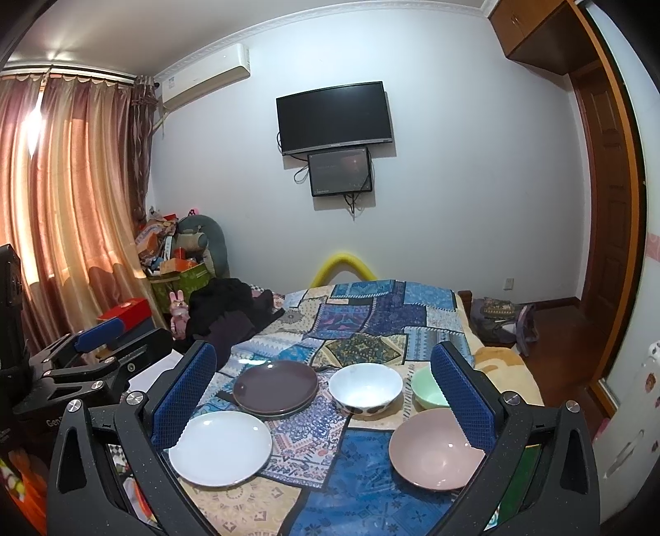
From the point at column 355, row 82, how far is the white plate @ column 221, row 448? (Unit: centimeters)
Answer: 192.0 centimeters
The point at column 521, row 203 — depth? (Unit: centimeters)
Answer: The point at column 521, row 203 sits about 135.1 centimeters away.
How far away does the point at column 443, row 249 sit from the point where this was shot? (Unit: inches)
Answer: 62.5 inches.
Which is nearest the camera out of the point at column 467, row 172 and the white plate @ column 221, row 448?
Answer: It's the white plate @ column 221, row 448.
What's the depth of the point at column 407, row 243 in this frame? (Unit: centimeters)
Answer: 162.7 centimeters or so.
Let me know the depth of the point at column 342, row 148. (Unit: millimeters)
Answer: 1467 millimeters, roughly.
